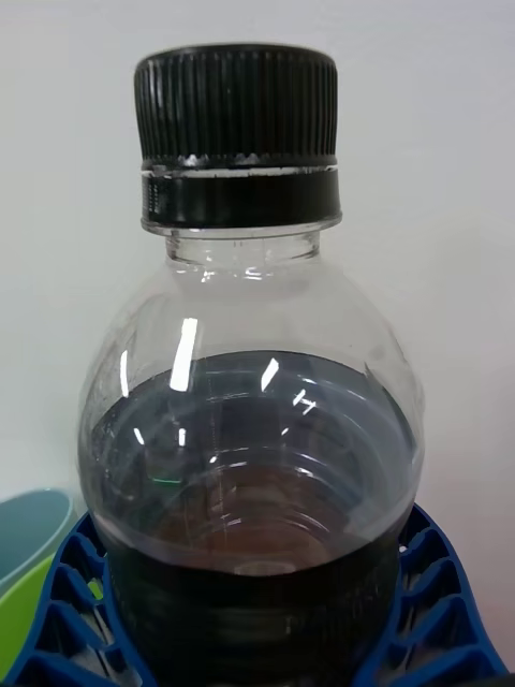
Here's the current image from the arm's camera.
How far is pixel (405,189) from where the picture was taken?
0.290 m.
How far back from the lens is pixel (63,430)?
0.440 m.
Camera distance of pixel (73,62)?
0.311 m.
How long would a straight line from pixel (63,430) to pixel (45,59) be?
0.333 m.
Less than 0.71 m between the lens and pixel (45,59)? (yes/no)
Yes.
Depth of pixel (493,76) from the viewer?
0.262 m.
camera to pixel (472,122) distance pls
0.271 m.
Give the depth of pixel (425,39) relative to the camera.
0.263 m.
